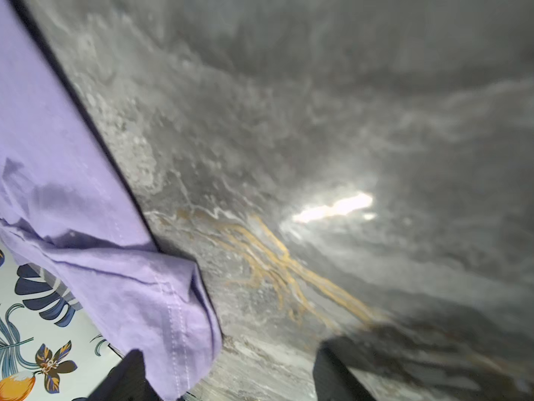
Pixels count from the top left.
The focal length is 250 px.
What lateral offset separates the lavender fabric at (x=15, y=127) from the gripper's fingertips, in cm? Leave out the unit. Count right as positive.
-9.9
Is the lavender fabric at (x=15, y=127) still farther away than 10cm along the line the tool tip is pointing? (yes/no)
no
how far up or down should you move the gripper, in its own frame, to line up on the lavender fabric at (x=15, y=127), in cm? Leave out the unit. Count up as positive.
7.2
